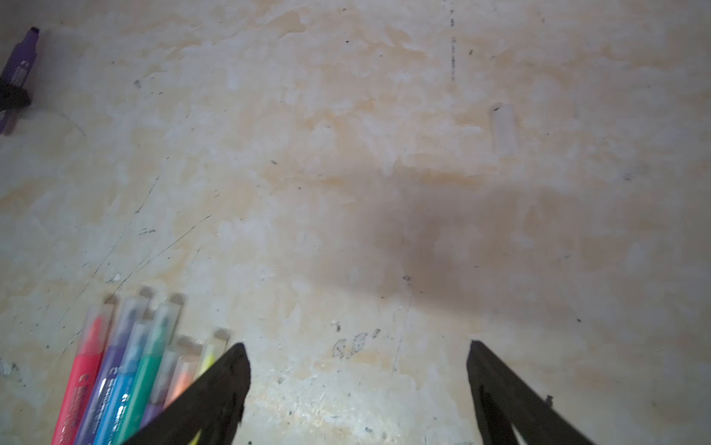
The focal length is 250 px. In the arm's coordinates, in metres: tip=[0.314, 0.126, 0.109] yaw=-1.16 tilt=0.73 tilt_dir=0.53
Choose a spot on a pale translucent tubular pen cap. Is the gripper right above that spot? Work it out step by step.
Pale translucent tubular pen cap: pixel (92, 339)
Going straight down, the gripper lands at: (372, 325)
Gap right in the picture ~ -0.231 m
Gap up in the picture ~ -0.014 m
Picture right, in the arm's axes = (cos(yaw), sin(yaw)) = (cos(-1.16), sin(-1.16)) = (0.399, -0.917)
Picture up, in the arm's axes = (-sin(yaw), cos(yaw)) = (0.917, 0.399)
Move = gap right * picture right + gap up * picture up = -0.231 * (0.399, -0.917) + (-0.014) * (0.917, 0.399) = (-0.105, 0.206) m
Goal = tip + move = (0.314, 0.126) + (-0.105, 0.206) = (0.209, 0.332) m
Length of the move = sqrt((-0.105)**2 + 0.206**2) = 0.231 m
Lined up (within 0.02 m)? 0.231 >= 0.02, so no
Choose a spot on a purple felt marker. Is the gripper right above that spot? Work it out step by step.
Purple felt marker: pixel (134, 305)
Going straight down, the gripper lands at: (372, 325)
Gap right in the picture ~ -0.201 m
Gap up in the picture ~ 0.011 m
Picture right, in the arm's axes = (cos(yaw), sin(yaw)) = (cos(-1.16), sin(-1.16)) = (0.399, -0.917)
Picture up, in the arm's axes = (-sin(yaw), cos(yaw)) = (0.917, 0.399)
Move = gap right * picture right + gap up * picture up = -0.201 * (0.399, -0.917) + 0.011 * (0.917, 0.399) = (-0.070, 0.189) m
Goal = tip + move = (0.314, 0.126) + (-0.070, 0.189) = (0.244, 0.315) m
Length of the move = sqrt((-0.070)**2 + 0.189**2) = 0.202 m
Lined up (within 0.02 m)? 0.202 >= 0.02, so no
